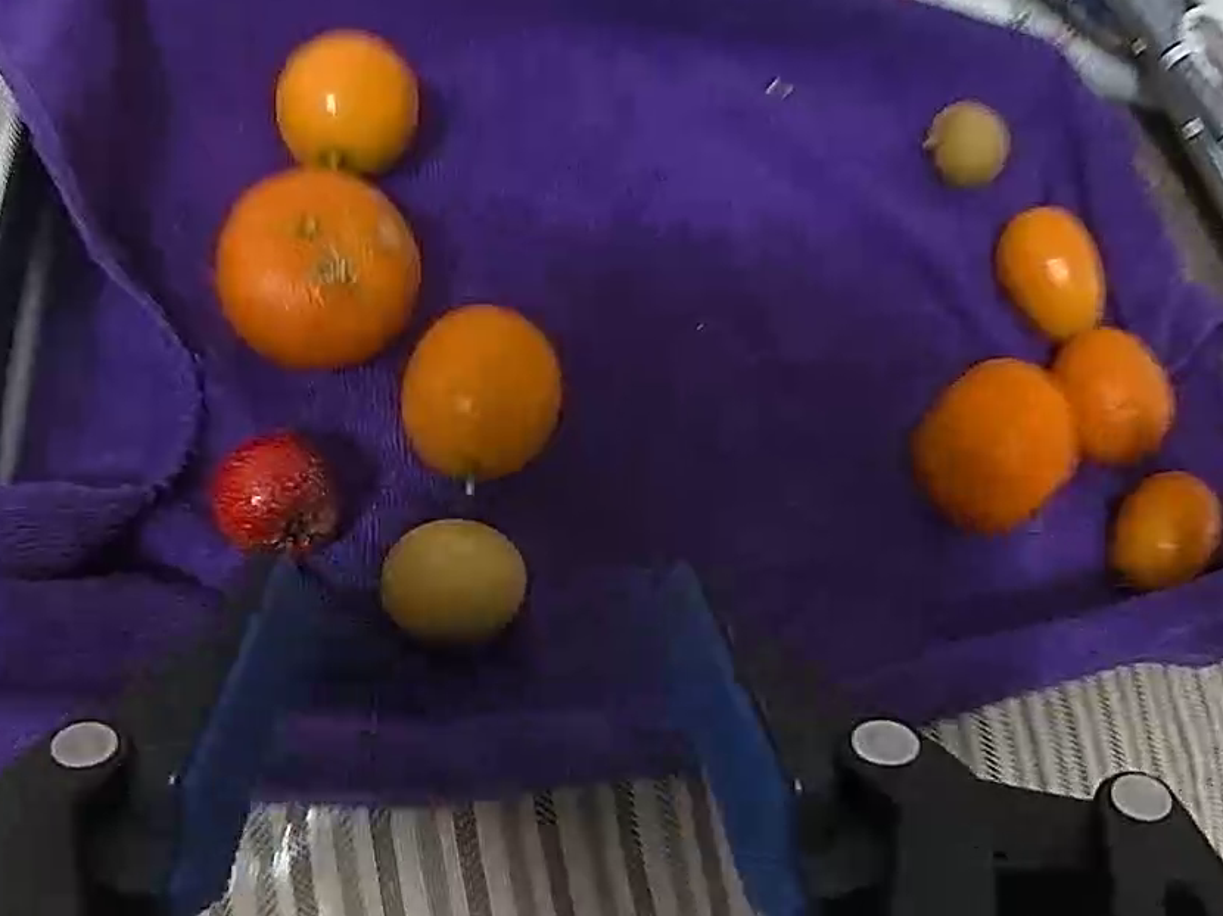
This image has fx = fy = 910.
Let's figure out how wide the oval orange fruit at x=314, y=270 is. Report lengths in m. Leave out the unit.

0.039

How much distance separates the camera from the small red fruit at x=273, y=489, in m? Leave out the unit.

0.152

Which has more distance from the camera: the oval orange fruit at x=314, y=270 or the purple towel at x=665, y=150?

purple towel

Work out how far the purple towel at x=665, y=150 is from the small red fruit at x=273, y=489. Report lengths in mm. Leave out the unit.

144

